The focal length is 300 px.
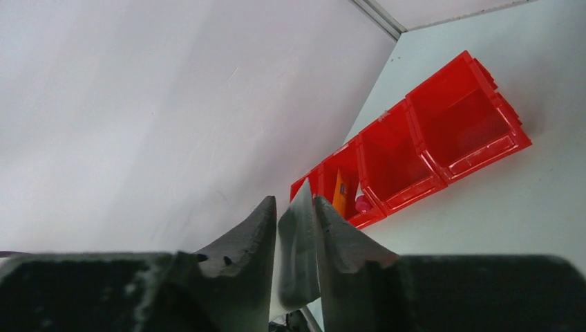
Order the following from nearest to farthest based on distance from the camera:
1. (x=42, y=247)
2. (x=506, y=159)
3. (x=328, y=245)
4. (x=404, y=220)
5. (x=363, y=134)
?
(x=328, y=245) < (x=506, y=159) < (x=404, y=220) < (x=363, y=134) < (x=42, y=247)

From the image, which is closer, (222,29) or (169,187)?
(222,29)

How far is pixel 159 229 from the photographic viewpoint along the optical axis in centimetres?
74.1

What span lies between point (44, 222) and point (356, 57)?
851mm

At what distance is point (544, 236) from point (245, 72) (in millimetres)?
640

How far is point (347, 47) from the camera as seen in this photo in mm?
796

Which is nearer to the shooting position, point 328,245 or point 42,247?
point 328,245

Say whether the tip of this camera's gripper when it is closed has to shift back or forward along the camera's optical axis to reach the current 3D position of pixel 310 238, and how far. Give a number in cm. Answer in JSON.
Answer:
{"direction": "back", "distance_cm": 2.3}

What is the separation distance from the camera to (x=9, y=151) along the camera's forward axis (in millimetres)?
595

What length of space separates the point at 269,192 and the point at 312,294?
70.0cm

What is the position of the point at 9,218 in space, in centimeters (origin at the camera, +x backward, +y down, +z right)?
(-62.5, 10.9, -60.7)

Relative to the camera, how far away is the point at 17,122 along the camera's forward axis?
1.931 feet

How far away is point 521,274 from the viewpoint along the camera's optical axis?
3.4 centimetres

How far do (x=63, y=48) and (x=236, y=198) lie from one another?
48.5 centimetres

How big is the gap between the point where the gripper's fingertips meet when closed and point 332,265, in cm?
6.8

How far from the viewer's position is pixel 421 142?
0.46m

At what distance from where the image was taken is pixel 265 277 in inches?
4.07

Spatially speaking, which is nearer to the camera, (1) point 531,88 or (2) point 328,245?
(2) point 328,245

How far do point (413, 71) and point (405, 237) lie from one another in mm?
397

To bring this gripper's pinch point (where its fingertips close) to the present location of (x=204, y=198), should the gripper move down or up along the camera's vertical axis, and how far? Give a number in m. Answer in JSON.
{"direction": "down", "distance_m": 0.064}

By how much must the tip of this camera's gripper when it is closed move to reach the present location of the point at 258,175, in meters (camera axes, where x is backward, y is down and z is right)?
(-0.647, 0.004, -0.099)

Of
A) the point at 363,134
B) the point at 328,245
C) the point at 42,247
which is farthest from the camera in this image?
the point at 42,247

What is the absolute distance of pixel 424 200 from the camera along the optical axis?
1.687 ft

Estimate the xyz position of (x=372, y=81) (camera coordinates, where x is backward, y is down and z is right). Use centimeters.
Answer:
(-84.7, -24.6, 21.9)

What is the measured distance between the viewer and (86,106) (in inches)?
24.46

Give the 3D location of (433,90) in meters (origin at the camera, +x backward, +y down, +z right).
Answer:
(-0.524, -0.135, 0.245)

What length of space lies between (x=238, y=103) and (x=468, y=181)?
523 millimetres
